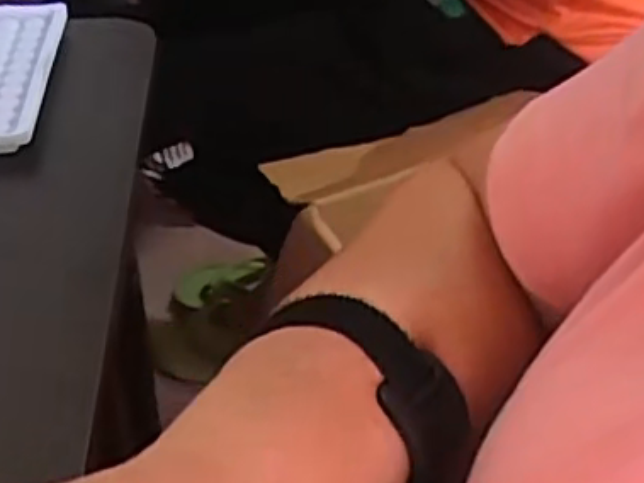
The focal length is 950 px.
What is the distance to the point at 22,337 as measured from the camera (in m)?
0.376

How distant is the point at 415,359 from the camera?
0.959ft

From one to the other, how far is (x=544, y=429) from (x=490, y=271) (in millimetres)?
95

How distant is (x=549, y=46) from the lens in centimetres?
86.8

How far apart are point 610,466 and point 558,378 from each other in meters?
0.042

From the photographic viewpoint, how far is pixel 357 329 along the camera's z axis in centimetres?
29.2

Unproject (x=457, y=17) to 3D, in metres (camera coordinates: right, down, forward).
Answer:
(0.117, -0.196, 0.851)

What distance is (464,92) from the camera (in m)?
0.887

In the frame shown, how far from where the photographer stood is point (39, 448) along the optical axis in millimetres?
364

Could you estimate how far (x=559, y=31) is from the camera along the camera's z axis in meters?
0.866

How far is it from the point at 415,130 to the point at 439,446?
0.547m

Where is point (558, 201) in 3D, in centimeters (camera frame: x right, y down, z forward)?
(6.9, -1.2, 29.5)

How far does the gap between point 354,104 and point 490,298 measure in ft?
1.860

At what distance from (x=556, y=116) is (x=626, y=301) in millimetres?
92

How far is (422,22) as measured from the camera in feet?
2.802

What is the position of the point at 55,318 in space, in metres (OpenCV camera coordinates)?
(-0.112, 0.033, 0.389)

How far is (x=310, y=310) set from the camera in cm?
30.3

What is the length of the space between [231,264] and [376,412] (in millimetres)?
1143
